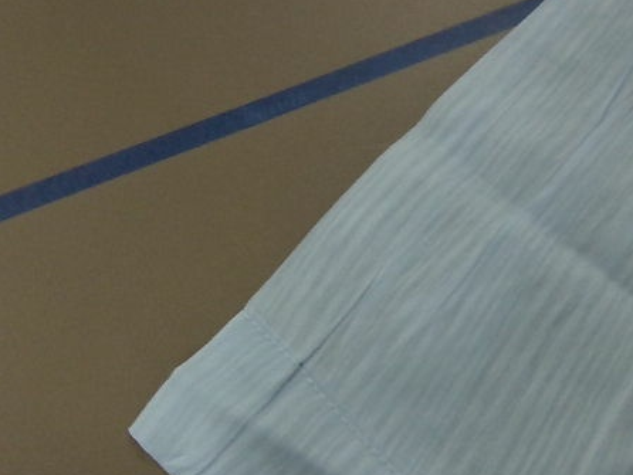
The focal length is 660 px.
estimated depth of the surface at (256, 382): 20.0 cm
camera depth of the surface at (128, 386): 20.5 cm
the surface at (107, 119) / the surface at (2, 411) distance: 10.5 cm
